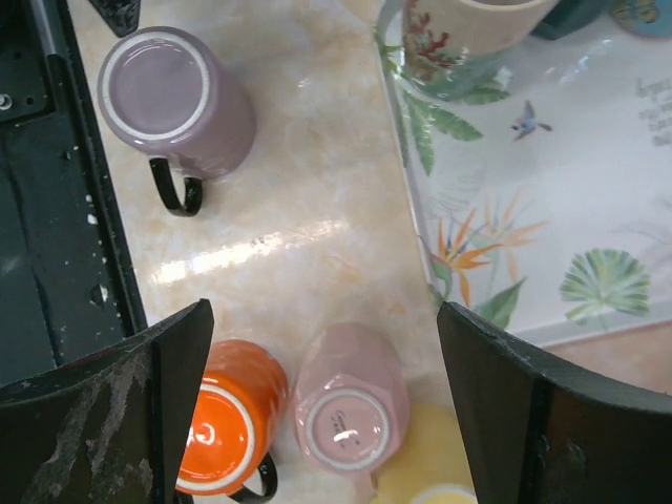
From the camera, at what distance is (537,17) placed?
210 millimetres

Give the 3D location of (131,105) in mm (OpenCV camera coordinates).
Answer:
(-131, -96, 261)

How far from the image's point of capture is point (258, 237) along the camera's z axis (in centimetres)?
34.6

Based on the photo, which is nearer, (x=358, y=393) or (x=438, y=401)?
(x=358, y=393)

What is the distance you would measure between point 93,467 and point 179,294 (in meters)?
0.288

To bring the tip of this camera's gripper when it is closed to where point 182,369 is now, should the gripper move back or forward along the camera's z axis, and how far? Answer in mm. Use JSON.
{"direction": "back", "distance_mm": 32}

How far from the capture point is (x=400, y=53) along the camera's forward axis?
13.26 inches

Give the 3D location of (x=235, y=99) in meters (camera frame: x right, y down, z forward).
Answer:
(-0.072, -0.113, 0.295)

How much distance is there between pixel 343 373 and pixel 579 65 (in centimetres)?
30.7

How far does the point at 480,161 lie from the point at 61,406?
32.9 cm

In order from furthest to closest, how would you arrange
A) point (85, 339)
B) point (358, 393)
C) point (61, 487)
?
point (85, 339), point (358, 393), point (61, 487)

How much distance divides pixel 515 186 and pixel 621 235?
9.4 centimetres

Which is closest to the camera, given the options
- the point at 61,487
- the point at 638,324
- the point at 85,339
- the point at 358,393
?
the point at 61,487

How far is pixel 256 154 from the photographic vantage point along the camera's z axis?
345 mm

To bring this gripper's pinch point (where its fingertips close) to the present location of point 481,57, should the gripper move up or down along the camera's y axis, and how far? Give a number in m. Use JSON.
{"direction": "up", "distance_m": 0.141}

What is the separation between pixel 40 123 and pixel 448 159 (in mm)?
347

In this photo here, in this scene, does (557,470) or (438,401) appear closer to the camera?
(557,470)

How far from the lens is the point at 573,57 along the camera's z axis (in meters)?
0.328

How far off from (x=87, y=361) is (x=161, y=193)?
22.2cm

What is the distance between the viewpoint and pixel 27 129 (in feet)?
1.140

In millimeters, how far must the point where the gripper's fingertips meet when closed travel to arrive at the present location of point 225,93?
191

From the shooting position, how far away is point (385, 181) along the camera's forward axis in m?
0.342

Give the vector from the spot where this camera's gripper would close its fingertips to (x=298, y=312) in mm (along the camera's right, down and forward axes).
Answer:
(-27, 27, 196)

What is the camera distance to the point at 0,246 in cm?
34.5

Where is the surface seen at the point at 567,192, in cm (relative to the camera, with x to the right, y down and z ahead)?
(18.8, -5.1, 33.0)

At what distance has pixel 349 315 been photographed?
0.344 meters

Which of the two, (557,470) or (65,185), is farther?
(65,185)
